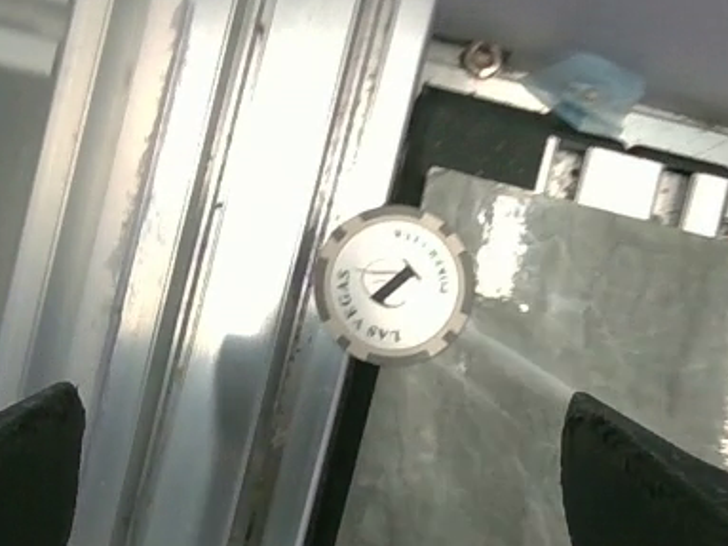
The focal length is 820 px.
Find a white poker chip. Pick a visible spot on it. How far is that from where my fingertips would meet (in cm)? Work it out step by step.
Where the fingertips would meet: pixel (321, 404), depth: about 14.9 cm
White poker chip: pixel (394, 274), depth: about 20.7 cm
Forward = object depth - fingertip depth = 20.7 - 14.9 = 5.8 cm
Right of the fingertips: about 1.6 cm
Down from the fingertips: about -2.6 cm
Straight-line distance = sqrt(forward^2 + right^2 + down^2) = sqrt(5.8^2 + 1.6^2 + (-2.6)^2) = 6.6 cm
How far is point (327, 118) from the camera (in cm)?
20.7
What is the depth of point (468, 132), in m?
0.227
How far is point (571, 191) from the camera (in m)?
0.227
